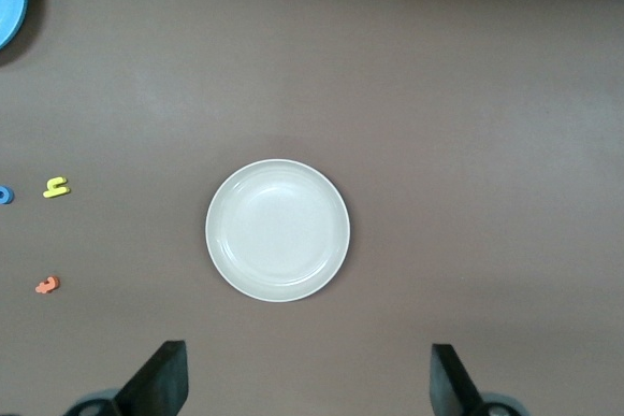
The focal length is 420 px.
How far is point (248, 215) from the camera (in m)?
0.592
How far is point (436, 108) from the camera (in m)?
0.587
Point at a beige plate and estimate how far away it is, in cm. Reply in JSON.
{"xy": [278, 228], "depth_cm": 59.5}
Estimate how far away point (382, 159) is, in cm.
59.2
